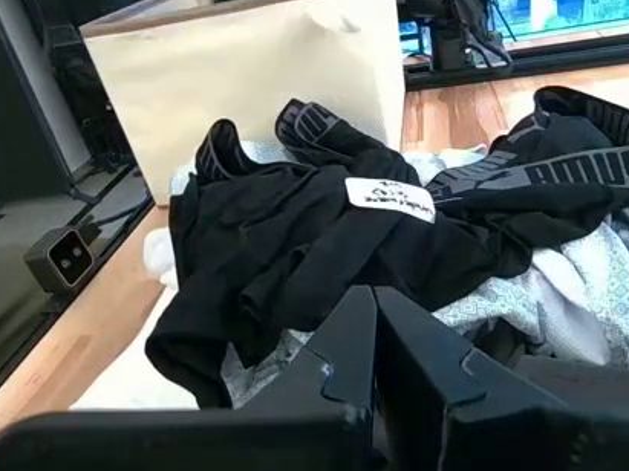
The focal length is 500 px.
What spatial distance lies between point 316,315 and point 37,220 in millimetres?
3143

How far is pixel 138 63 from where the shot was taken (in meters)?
0.481

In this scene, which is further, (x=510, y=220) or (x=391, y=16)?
(x=391, y=16)

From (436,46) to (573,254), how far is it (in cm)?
53.7

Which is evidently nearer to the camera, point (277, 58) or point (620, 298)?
point (620, 298)

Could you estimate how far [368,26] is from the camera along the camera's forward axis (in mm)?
420

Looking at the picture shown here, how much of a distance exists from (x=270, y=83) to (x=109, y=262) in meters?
0.243

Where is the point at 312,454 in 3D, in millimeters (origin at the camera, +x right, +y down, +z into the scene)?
(0, 16, 36)

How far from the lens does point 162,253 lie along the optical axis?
0.491 metres

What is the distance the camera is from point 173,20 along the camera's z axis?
45.1 cm

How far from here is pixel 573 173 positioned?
296 mm

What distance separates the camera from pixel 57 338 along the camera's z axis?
428 mm

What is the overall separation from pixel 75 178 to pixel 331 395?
368.0cm

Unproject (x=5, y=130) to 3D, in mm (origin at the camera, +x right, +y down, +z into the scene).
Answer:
(-1851, -631, 3005)

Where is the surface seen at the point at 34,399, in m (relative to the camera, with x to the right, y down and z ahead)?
(-0.206, 0.121, 0.374)

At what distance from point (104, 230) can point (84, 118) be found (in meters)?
3.263

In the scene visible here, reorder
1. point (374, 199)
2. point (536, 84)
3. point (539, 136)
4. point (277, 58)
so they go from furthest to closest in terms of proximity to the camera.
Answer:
point (536, 84)
point (277, 58)
point (539, 136)
point (374, 199)

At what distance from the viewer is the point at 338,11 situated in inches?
16.42

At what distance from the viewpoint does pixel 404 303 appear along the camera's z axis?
0.093 metres

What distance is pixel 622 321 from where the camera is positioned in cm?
24.6

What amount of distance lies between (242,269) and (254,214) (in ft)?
0.104

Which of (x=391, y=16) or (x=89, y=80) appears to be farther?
(x=89, y=80)

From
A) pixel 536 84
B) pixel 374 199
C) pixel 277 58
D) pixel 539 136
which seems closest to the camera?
pixel 374 199
